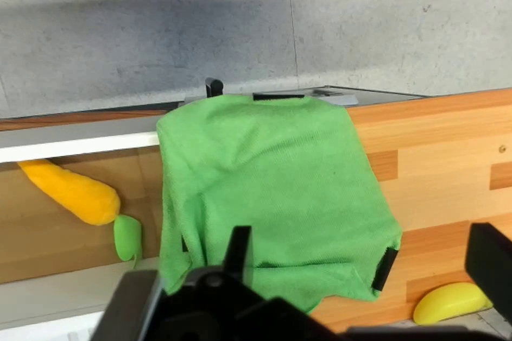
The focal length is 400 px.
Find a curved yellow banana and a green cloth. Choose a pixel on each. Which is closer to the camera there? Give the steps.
Curved yellow banana: at (449, 304), depth ≈ 46.4 cm
Green cloth: at (284, 184), depth ≈ 37.9 cm
Comparison: 37.9 < 46.4
Closer to the camera: green cloth
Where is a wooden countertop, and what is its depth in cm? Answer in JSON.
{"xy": [452, 179], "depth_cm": 42.7}
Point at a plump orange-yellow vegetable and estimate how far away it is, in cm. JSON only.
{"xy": [75, 193], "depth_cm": 40.1}
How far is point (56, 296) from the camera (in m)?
0.409
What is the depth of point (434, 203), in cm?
42.9
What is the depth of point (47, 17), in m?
0.798
